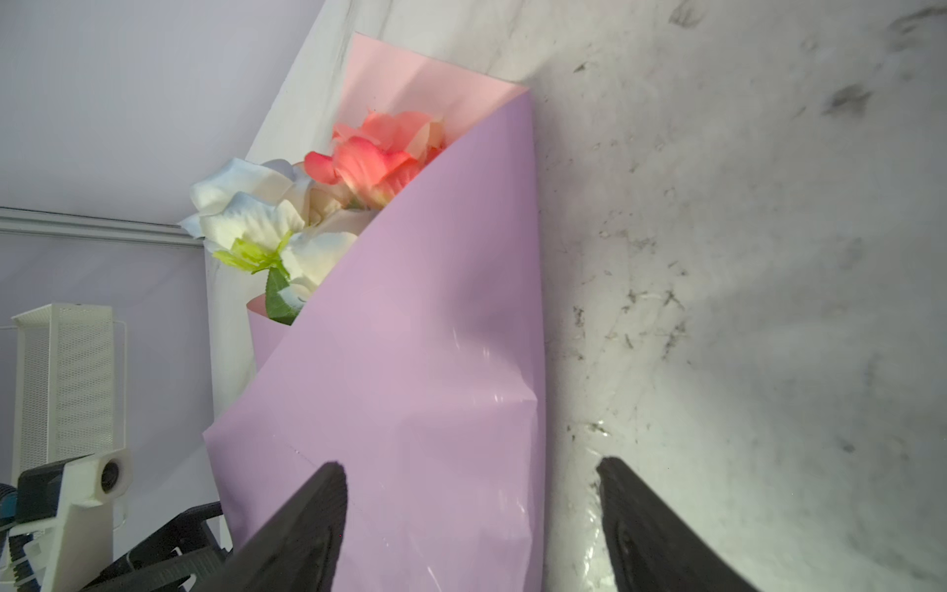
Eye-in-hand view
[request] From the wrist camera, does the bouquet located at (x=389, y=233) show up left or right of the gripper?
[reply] left
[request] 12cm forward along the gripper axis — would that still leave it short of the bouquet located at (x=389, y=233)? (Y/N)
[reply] N
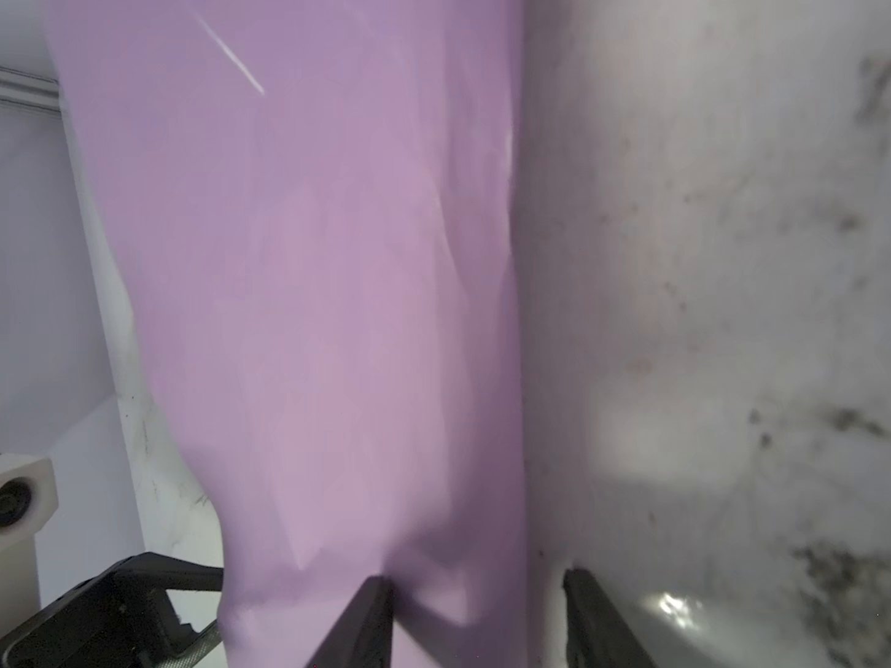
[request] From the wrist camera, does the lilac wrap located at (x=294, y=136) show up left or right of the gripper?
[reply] left
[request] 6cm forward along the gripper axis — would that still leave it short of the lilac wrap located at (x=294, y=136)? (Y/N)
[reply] N
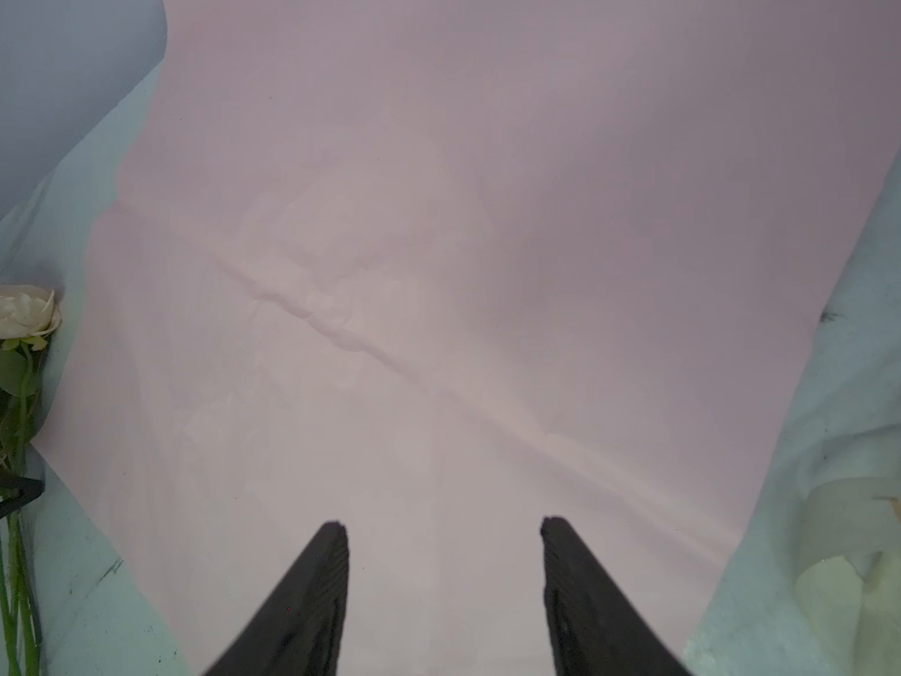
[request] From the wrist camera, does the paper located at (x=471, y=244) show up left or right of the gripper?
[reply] right
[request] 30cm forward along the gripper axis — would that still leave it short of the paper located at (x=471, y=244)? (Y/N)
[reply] N
